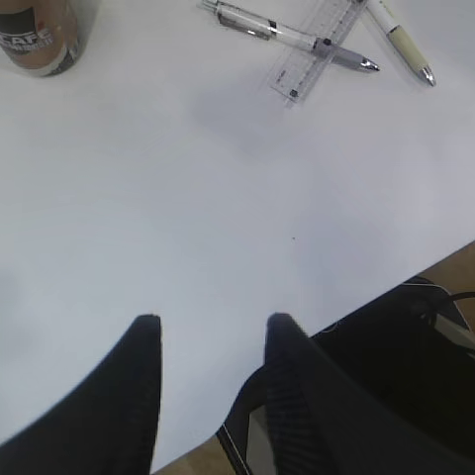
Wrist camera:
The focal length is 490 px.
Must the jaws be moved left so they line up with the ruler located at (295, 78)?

No

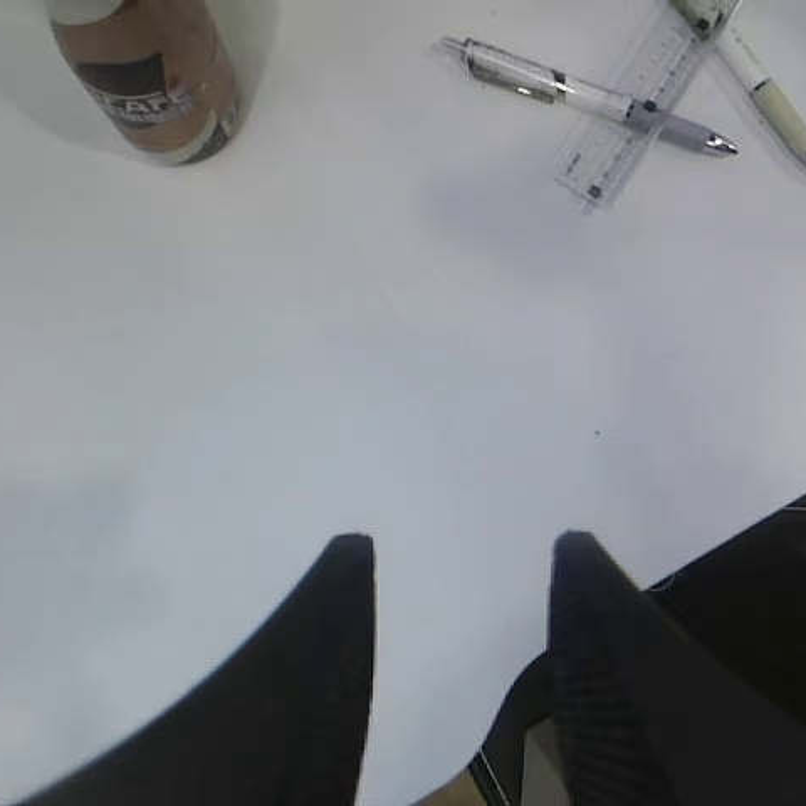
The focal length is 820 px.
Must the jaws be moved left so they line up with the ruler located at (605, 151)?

No

